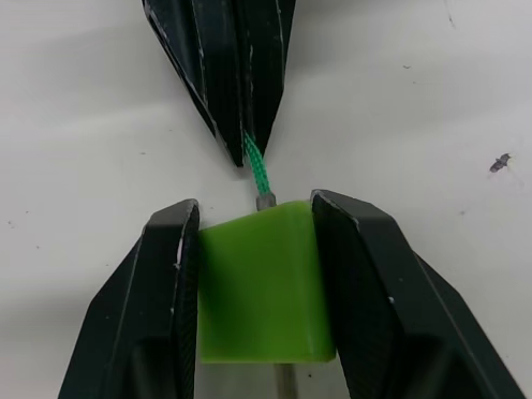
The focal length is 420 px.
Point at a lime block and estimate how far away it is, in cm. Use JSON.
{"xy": [263, 277], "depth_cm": 8.2}
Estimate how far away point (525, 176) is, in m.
0.111
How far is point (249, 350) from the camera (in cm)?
8.1
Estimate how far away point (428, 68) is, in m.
0.119
